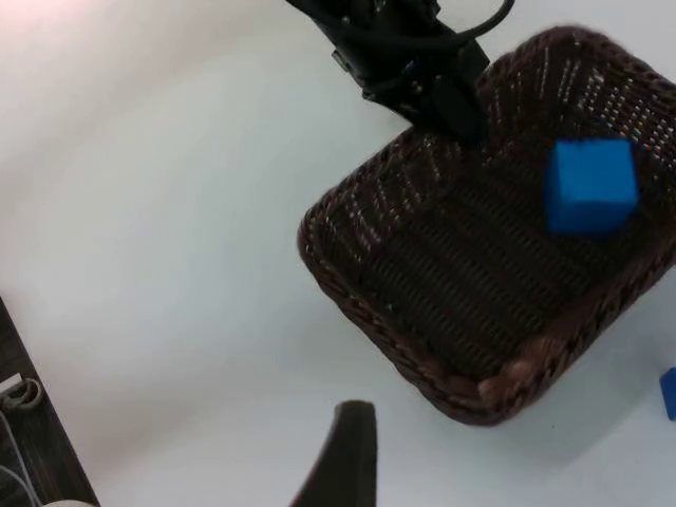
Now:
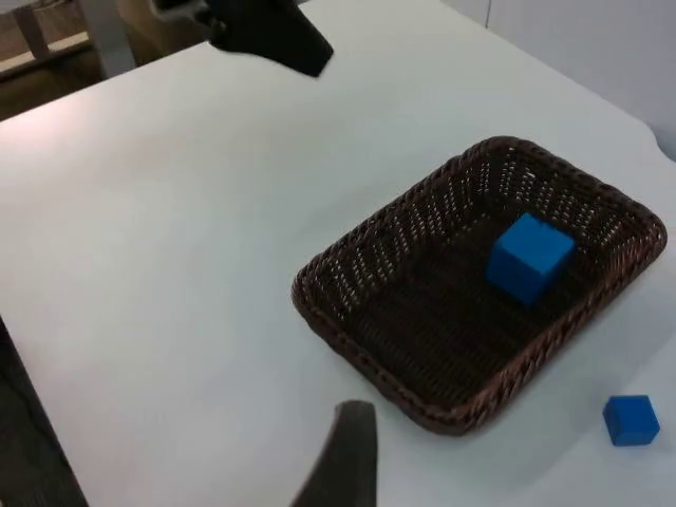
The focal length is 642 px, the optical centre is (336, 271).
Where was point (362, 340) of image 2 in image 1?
[382, 288]
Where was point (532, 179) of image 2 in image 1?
[600, 83]
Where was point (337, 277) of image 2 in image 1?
[353, 215]
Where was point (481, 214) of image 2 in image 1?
[531, 127]
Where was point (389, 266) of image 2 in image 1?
[416, 196]
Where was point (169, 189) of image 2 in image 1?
[161, 88]
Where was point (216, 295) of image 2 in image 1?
[215, 225]
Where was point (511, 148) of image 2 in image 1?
[577, 43]
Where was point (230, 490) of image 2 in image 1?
[231, 460]
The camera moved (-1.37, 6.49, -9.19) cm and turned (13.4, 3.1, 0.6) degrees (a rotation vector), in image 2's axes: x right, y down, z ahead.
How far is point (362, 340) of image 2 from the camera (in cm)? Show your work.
Same point in image 1: (382, 288)
Lens distortion: small
Corrected for the turn = (382, 288) rotated by (-13.4, -3.1, -0.6) degrees = (349, 442)
Parallax in y = 442 - 340 = 102 px
Pixels from centre = 442 - 271 = 171 px
Depth = (focal length · move down - pixels from centre · move ahead) / parallax = (642 · 6.49 - 171 · (-9.19)) / 102 = (4166.58 - (-1571.49)) / 102 = 5738.07 / 102 = 56.3 cm
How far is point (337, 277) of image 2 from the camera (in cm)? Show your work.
Same point in image 1: (353, 215)
Lens distortion: small
Corrected for the turn = (353, 215) rotated by (-13.4, -3.1, -0.6) degrees = (318, 366)
Parallax in y = 366 - 277 = 89 px
Pixels from centre = 366 - 271 = 95 px
Depth = (focal length · move down - pixels from centre · move ahead) / parallax = (642 · 6.49 - 95 · (-9.19)) / 89 = (4166.58 - (-873.05)) / 89 = 5039.63 / 89 = 56.6 cm
